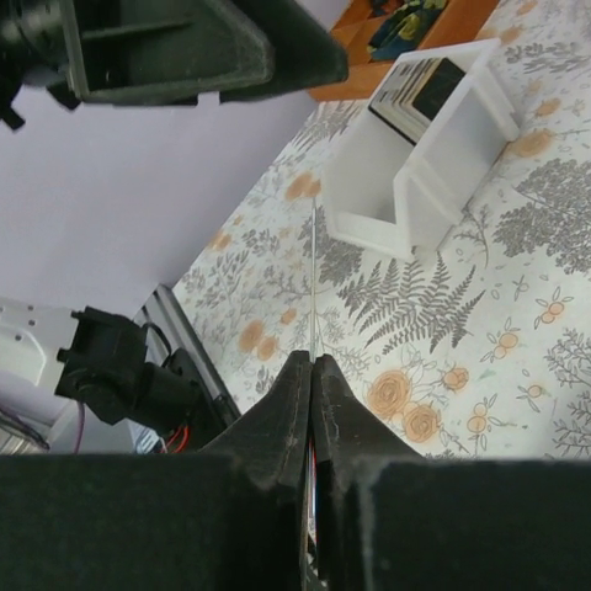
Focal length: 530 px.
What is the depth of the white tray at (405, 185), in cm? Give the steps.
Real size ≈ 19.4 cm
Edge pixels: (356, 244), (494, 41)
Size in pixels = sqrt((494 - 356)^2 + (244 - 41)^2) = 245 px
Depth = focal length * real size / size in pixels = 530 * 19.4 / 245 = 42.0 cm
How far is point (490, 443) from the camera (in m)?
0.329
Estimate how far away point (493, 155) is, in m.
0.453
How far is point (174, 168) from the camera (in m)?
0.767
